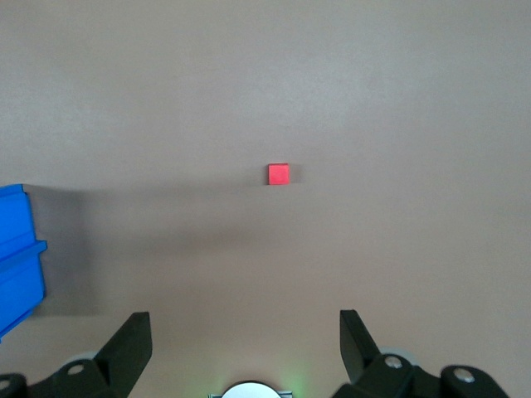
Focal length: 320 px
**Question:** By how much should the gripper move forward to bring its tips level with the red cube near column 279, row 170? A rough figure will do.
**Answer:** 16 inches

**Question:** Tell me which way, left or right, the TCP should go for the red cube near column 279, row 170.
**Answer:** right

